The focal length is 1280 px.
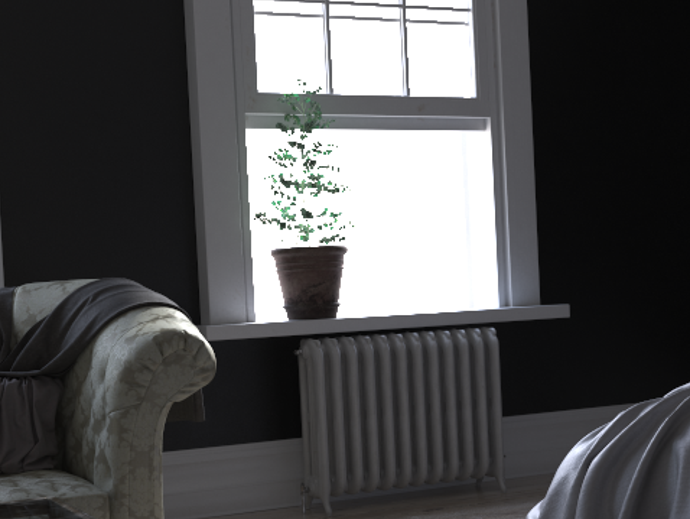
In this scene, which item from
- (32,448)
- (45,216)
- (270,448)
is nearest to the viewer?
(32,448)

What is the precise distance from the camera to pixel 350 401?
19.7ft

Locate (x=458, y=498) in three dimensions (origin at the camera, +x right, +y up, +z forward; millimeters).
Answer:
(555, -1166, 6211)

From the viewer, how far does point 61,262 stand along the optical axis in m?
5.81

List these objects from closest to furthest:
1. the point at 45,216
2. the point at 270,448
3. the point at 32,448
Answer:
the point at 32,448, the point at 45,216, the point at 270,448

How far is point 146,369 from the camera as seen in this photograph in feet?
13.9

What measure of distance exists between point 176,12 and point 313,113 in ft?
2.62

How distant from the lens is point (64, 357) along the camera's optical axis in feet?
15.2

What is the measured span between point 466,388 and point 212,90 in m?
1.88

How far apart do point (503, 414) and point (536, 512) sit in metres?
2.57

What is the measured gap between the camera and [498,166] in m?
6.73

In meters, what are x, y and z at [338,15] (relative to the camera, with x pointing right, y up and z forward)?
(-0.03, 1.20, 6.37)

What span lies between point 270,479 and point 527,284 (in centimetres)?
171

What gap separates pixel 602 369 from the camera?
23.2 feet

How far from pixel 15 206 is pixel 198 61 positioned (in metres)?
1.07

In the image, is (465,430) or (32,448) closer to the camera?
(32,448)

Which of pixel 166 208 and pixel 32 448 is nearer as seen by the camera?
pixel 32 448

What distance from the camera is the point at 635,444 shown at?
3.94m

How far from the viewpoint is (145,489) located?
166 inches

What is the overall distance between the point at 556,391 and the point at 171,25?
281cm

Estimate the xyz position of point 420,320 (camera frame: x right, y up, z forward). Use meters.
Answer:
(0.37, -0.30, 6.25)

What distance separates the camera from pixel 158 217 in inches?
237
